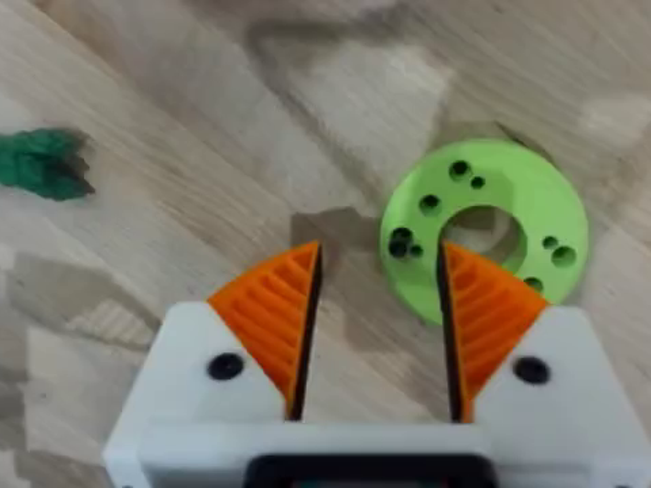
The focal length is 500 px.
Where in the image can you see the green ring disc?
[486,232]

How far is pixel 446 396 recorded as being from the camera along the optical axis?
0.26 m

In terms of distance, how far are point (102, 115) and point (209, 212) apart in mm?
68

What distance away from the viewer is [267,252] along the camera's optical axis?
0.26 meters

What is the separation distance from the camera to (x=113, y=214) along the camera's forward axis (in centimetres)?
26.7

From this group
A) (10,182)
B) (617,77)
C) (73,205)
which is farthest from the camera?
(73,205)

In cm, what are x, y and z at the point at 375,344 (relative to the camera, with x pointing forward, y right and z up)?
(26.0, 2.6, -5.3)

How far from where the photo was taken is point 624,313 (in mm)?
227

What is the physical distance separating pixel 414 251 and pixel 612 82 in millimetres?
109

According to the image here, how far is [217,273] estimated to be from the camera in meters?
0.27

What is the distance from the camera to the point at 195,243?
0.26m

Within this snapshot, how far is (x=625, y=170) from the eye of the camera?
0.21 metres

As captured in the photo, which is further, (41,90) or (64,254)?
(64,254)

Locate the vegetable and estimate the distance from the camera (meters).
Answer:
(11, 159), 0.239 meters

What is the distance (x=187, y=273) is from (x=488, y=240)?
0.511 feet

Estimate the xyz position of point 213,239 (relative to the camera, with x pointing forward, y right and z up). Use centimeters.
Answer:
(26.0, -5.7, 0.2)

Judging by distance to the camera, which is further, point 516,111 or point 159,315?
point 159,315

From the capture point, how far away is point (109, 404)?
0.31m

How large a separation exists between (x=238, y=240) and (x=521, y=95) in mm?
151
